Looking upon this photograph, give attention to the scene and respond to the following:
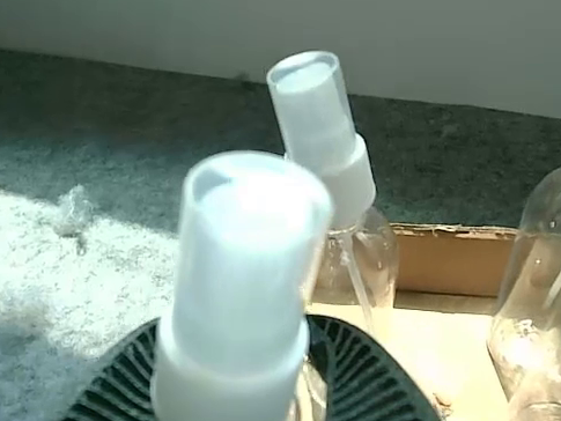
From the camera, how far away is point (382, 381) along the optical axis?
3.54 inches

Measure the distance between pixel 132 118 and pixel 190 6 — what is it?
0.091 m

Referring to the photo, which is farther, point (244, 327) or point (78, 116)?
point (78, 116)

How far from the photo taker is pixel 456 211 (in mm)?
282

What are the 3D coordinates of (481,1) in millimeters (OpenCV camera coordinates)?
(115, -119, 300)

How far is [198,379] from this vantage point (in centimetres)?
8.5

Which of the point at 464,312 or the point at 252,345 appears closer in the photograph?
the point at 252,345

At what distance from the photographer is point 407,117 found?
1.138 feet

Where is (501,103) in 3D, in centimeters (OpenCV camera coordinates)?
(14.2, -6.9, 33.7)

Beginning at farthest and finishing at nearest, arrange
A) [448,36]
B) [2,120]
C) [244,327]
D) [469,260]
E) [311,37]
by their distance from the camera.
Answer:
[2,120] > [311,37] > [448,36] > [469,260] > [244,327]

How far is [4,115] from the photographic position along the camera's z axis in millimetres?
401

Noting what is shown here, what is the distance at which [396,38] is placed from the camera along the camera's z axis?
1.098 feet

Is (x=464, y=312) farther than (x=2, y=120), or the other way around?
(x=2, y=120)

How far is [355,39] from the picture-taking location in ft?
1.135

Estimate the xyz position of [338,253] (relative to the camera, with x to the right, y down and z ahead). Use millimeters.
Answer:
(17, 13, 151)

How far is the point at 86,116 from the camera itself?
0.387 metres

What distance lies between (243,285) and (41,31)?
0.455m

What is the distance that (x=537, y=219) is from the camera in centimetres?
17.6

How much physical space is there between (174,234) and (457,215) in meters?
0.155

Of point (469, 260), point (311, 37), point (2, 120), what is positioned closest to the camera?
point (469, 260)

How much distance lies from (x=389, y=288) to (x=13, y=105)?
1.178 feet

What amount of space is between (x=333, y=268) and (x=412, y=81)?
0.233 meters
